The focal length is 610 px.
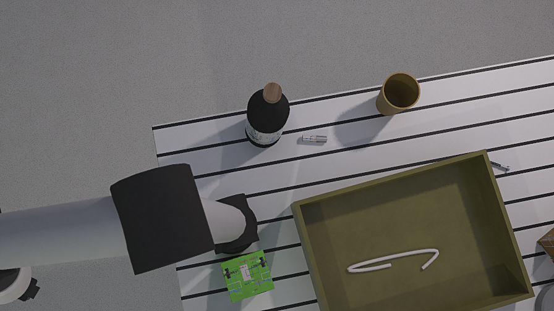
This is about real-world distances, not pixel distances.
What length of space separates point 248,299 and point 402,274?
12.38 inches

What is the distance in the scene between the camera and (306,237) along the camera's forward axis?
1163 mm

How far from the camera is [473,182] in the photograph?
1.278 meters

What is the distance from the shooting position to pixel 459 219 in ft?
4.143

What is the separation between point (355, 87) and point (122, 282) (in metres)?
1.024

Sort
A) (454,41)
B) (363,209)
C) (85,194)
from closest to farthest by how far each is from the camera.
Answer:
(363,209) → (85,194) → (454,41)

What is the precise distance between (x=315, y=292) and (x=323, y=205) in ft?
0.573

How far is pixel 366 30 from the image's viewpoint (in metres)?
2.179

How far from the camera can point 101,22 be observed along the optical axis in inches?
83.26

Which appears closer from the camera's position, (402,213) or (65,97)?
(402,213)

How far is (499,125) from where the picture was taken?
1.305 metres

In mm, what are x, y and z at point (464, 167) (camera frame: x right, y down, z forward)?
(394, 25, 1282)

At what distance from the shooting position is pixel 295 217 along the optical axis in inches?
47.76

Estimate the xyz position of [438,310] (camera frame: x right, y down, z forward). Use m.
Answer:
(0.324, 0.313, 1.229)

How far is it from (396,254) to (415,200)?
11.9 cm

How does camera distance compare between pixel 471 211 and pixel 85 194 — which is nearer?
pixel 471 211

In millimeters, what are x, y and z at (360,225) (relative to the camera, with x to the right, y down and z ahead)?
(170, 143, 1246)

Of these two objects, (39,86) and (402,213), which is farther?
(39,86)

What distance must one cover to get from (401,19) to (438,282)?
1.221 m

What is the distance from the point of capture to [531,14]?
223.4 cm

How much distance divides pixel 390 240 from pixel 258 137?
13.66 inches

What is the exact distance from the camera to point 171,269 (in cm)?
199.5

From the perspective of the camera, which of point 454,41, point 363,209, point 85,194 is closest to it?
point 363,209
